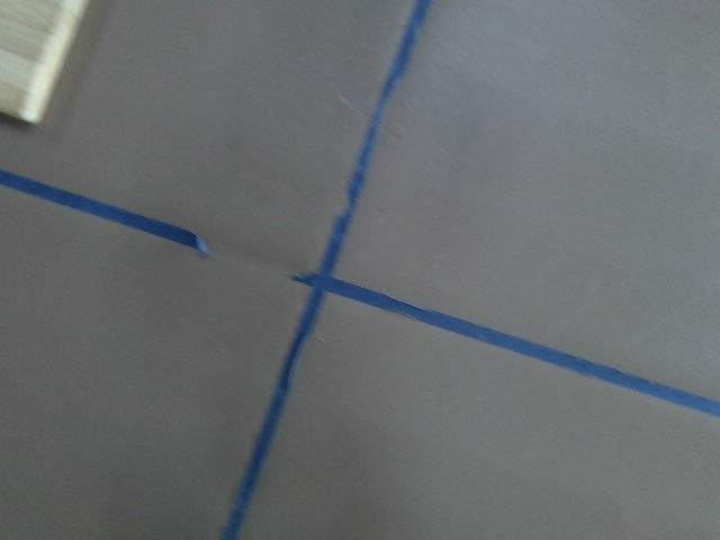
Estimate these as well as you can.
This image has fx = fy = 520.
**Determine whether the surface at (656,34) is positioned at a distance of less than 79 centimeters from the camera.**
Yes

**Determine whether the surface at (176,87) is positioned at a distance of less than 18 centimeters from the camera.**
No

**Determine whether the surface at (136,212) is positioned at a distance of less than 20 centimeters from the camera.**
No

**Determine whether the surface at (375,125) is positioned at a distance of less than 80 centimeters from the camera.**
Yes

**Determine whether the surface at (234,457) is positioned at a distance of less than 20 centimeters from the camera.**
No

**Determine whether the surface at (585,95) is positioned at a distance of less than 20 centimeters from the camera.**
No

